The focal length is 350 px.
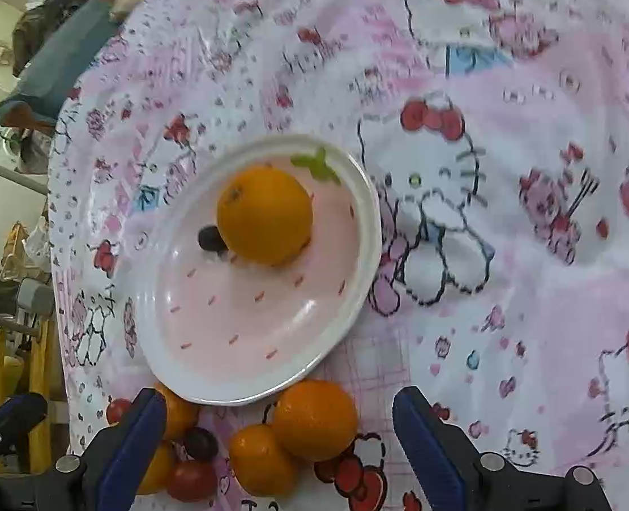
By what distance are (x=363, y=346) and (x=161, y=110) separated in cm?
39.5

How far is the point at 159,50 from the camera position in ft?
1.43

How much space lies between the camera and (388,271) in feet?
0.62

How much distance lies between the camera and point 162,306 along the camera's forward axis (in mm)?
256

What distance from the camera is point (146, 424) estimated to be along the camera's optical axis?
85mm

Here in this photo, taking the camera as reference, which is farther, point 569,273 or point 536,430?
point 569,273

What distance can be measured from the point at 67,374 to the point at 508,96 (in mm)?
470

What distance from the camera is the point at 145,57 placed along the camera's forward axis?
1.435ft

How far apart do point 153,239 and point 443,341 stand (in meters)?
0.24

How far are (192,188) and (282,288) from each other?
128 millimetres

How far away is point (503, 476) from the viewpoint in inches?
2.46

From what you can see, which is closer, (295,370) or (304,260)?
(295,370)

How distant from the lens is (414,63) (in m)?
0.23

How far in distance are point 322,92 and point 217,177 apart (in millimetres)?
113

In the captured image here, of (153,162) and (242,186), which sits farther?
(153,162)

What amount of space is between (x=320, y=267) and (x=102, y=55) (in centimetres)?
52.9

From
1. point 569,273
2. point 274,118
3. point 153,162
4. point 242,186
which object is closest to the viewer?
point 569,273

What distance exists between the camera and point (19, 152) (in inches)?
24.13

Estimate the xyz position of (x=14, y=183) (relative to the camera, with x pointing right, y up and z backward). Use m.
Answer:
(-2.159, 0.626, -1.830)

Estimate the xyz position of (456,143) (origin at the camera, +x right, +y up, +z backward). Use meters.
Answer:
(0.085, 0.068, -0.188)

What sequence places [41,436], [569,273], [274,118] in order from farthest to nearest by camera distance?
[41,436] > [274,118] > [569,273]

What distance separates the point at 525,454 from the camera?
4.61 inches

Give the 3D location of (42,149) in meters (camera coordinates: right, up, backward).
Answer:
(-0.648, 0.290, -0.638)
